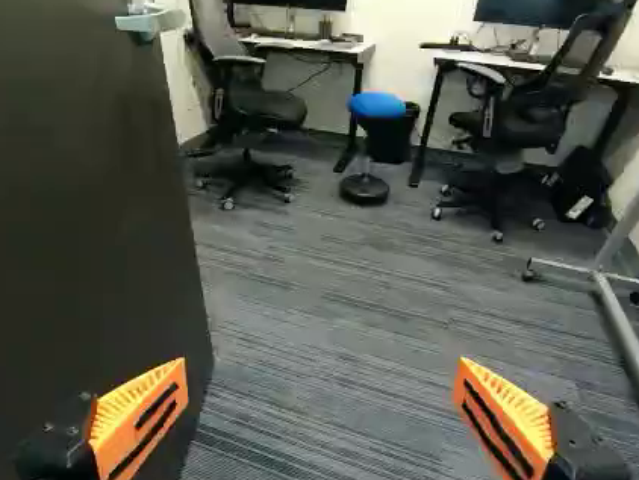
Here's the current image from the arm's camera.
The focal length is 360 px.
Compute the norm of the vector from pixel x=250, y=202 to pixel x=270, y=18.
a: 1.5 m b: 0.9 m
a
Compute the norm of the vector from pixel x=582, y=311 to pixel x=74, y=370.
a: 1.9 m b: 3.1 m
a
Compute the norm of the vector from pixel x=395, y=436 to pixel x=559, y=156.
a: 2.5 m b: 4.7 m c: 1.4 m
a
What's the depth of pixel x=559, y=156 in this frame?
a: 2.7 m b: 4.5 m
a
depth check: pixel x=395, y=436 beyond pixel x=118, y=174?
a: Yes b: No
a
How far does the camera sit from pixel x=270, y=18?
a: 1.6 m b: 2.9 m
b
Need depth of pixel x=250, y=202 from the camera.
a: 5.1 m b: 3.4 m c: 1.5 m d: 2.3 m
d
Work out whether pixel x=74, y=370 or pixel x=582, y=311 is the more distant one.
a: pixel x=74, y=370 b: pixel x=582, y=311
b
